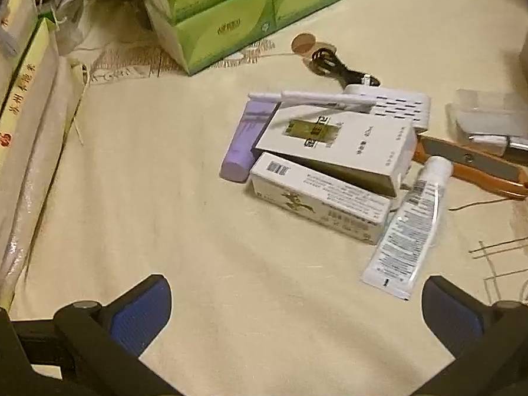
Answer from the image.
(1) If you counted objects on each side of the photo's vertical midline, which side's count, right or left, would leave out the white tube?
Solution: Left.
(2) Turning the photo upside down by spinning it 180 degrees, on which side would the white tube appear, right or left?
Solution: Left.
